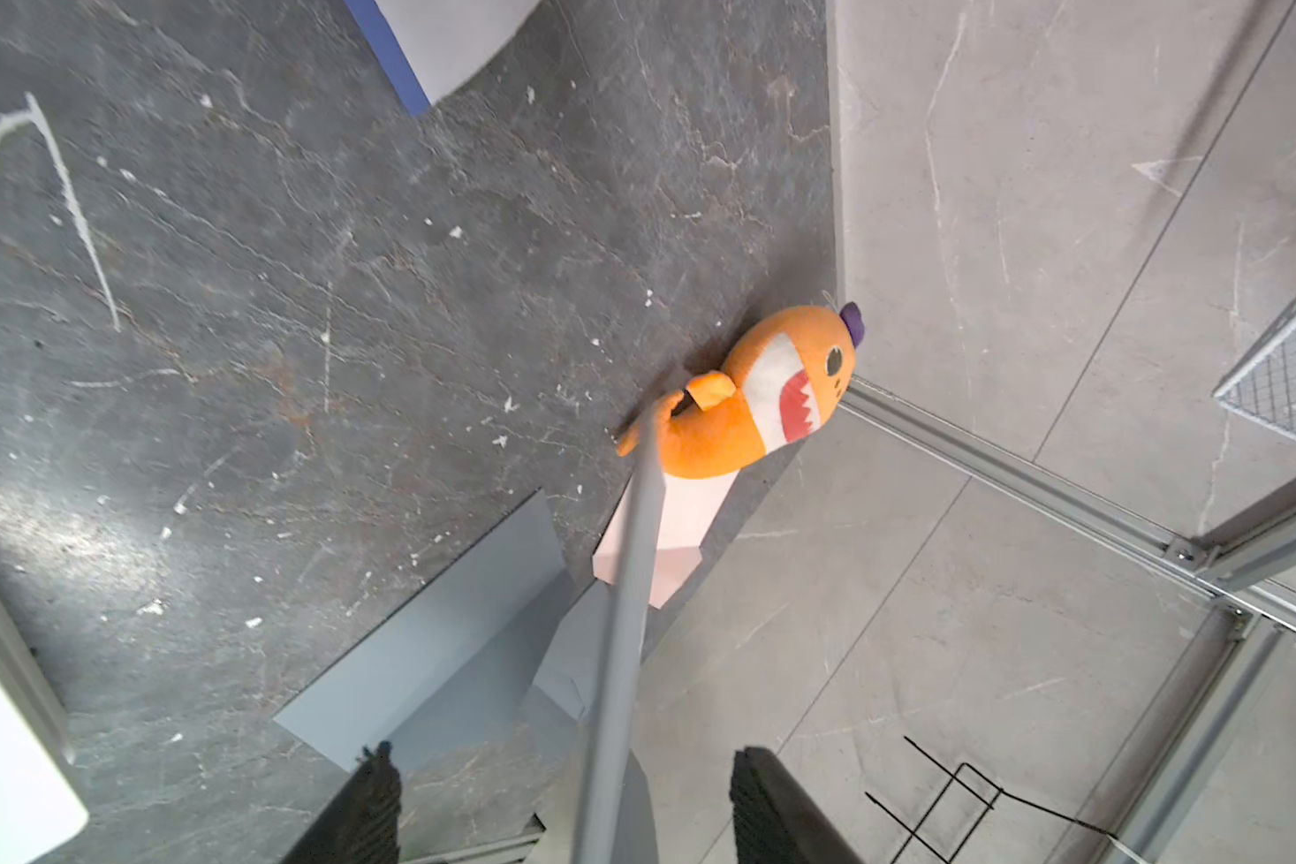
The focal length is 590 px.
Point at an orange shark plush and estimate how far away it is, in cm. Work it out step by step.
Position in the image: (766, 400)
Edge pixels: (737, 342), (787, 443)
Apparent size = sqrt((787 - 737)^2 + (443 - 342)^2) = 113 px
Real size: about 9.1 cm
Distance = focal length * real size / apparent size = 590 * 9.1 / 113 = 47.5 cm
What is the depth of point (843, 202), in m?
0.562
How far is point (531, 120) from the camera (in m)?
0.288
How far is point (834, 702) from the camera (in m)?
0.757
